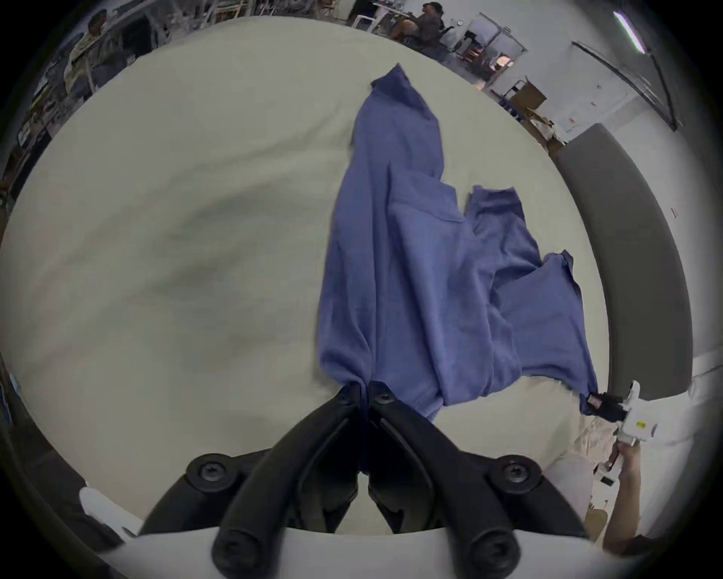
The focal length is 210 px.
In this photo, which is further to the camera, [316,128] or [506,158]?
[506,158]

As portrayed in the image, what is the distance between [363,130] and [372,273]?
0.12m

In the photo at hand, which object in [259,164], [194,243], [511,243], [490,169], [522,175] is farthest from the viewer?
[522,175]

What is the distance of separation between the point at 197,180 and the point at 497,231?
0.30 meters

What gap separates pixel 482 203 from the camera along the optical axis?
21.1 cm

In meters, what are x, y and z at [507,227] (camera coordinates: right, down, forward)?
(0.180, -0.077, 0.219)

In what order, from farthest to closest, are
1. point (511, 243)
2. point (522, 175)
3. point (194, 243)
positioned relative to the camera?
point (522, 175) → point (511, 243) → point (194, 243)

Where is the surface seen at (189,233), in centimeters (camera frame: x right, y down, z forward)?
(-11.8, -3.8, 11.3)

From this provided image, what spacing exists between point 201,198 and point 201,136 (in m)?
0.09

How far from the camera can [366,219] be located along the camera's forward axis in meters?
0.12

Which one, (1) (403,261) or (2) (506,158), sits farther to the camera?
(2) (506,158)

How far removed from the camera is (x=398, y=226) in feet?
0.40

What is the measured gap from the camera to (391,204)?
4.92 inches

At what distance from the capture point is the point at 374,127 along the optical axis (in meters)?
0.14

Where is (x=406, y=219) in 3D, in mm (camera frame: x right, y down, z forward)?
(27, -43, 124)

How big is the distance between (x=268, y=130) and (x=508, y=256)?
0.939 ft

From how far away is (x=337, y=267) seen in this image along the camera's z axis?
0.361ft

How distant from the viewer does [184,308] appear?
4.12 inches

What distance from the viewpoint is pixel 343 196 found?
0.424 feet

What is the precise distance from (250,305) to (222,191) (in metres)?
0.09

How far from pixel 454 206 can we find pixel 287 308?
0.14m

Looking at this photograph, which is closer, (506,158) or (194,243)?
(194,243)

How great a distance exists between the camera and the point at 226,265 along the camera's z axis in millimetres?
119
